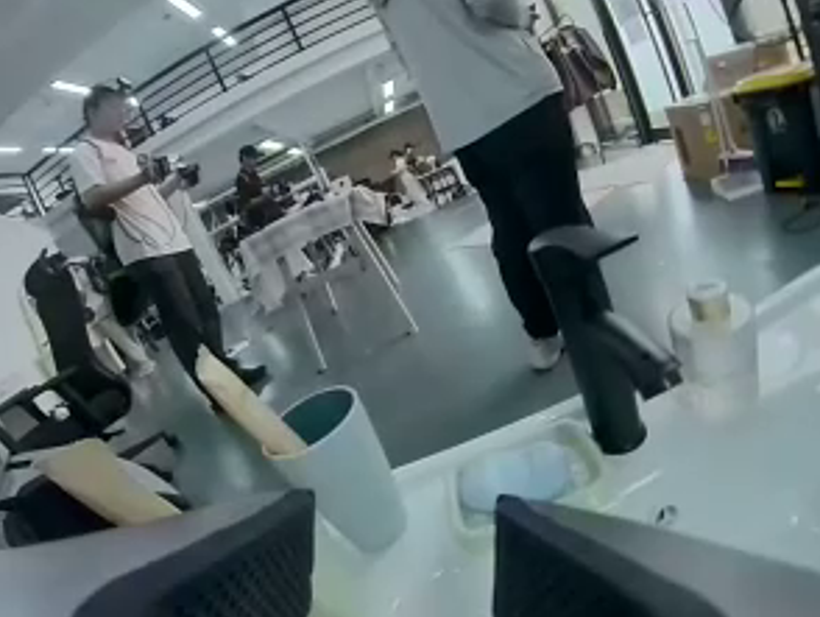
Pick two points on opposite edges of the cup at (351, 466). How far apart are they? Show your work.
Actual span ≈ 12.6 cm
Endpoints: (291, 406), (405, 520)
Span in the image = √((405 − 291)² + (520 − 406)²) = 161 px
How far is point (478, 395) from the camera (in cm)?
126.4
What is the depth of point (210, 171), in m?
5.507
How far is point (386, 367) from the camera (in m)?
1.739
